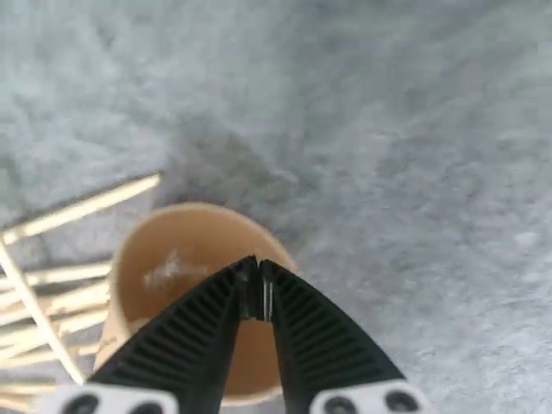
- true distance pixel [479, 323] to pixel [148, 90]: 19 cm
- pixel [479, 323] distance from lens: 20 cm
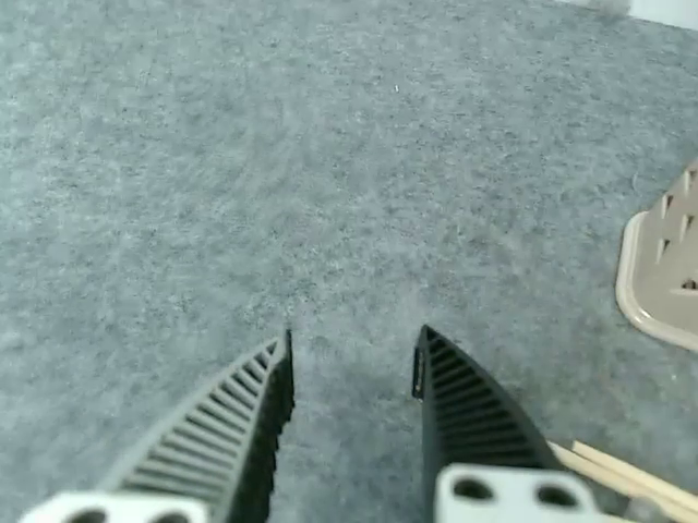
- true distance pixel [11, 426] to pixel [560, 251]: 25 cm
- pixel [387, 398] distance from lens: 20 cm
